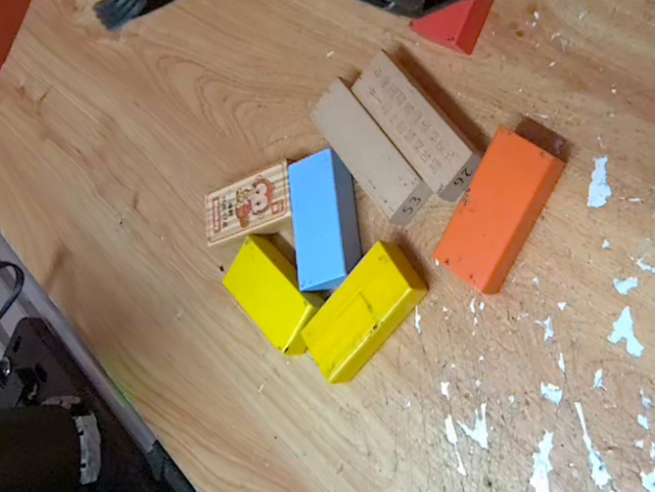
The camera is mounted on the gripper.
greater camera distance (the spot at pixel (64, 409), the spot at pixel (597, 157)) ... spot at pixel (64, 409)
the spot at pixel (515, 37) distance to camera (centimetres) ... 28
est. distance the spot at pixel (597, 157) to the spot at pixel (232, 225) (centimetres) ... 20
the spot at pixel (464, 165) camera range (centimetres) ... 27
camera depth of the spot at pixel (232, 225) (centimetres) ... 37
